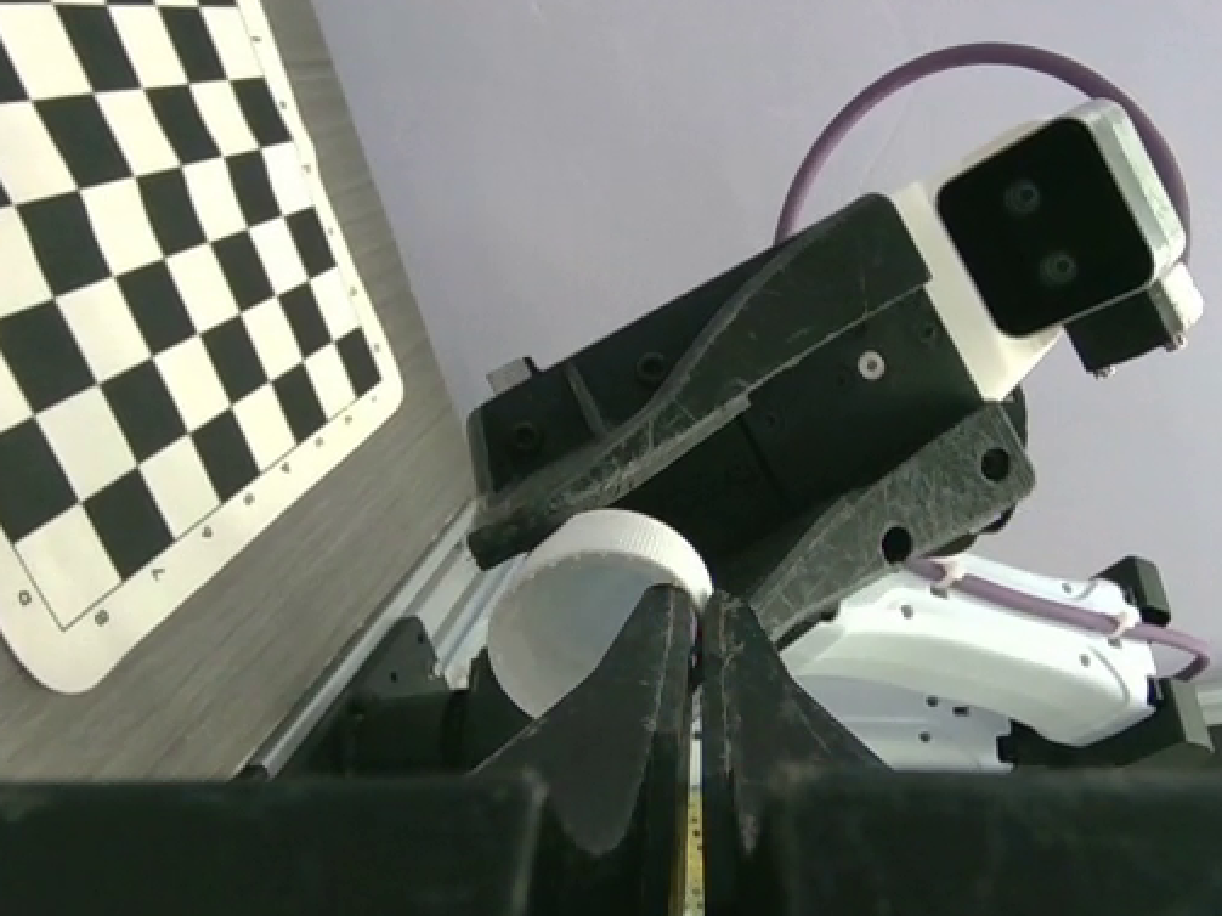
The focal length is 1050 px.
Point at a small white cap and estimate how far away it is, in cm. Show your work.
Location: (618, 555)
Endpoints: (491, 658), (680, 535)
Span in pixels = sqrt((680 - 491)**2 + (658 - 535)**2) = 225 px
Real span ~ 3.4 cm
Distance from the camera = focal length * real span / span in pixels = 1050 * 3.4 / 225 = 15.9 cm
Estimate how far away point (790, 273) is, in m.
0.209
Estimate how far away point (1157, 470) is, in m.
0.741
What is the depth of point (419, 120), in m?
0.699
